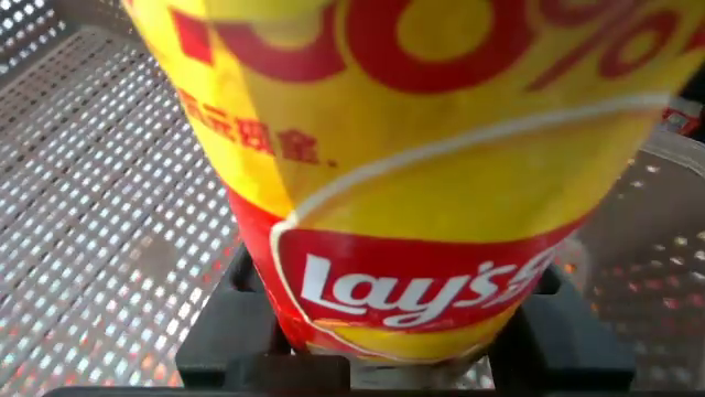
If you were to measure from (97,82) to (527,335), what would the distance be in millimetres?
350

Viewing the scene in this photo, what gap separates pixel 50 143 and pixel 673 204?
0.405 metres

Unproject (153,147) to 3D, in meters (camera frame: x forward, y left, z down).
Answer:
(0.280, 0.150, -0.044)

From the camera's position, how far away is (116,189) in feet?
0.890

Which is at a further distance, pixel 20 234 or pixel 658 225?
pixel 20 234

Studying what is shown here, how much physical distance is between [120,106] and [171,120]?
0.145 feet

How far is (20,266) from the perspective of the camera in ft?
0.809

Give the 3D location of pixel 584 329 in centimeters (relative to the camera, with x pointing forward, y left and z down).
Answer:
(8.1, -5.1, 2.7)

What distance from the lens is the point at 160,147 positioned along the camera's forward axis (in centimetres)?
28.0

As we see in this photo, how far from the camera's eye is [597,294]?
0.205 meters

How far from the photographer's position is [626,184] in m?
0.201

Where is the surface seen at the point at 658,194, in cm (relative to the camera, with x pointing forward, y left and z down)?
(19.0, -15.8, -0.5)

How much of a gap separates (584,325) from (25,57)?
0.426m

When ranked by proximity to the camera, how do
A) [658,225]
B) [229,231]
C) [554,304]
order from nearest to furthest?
1. [554,304]
2. [658,225]
3. [229,231]

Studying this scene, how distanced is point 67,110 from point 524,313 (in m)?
0.348

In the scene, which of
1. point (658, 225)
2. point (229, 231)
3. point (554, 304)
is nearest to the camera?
point (554, 304)

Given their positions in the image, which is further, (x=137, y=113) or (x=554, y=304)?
(x=137, y=113)

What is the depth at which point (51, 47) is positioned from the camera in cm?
32.0

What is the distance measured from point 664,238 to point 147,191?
1.048 ft

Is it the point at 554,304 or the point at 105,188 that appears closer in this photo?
the point at 554,304

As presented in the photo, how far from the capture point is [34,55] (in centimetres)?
31.5

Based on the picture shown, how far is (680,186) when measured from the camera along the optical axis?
0.182m

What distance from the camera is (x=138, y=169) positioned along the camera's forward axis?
0.275m
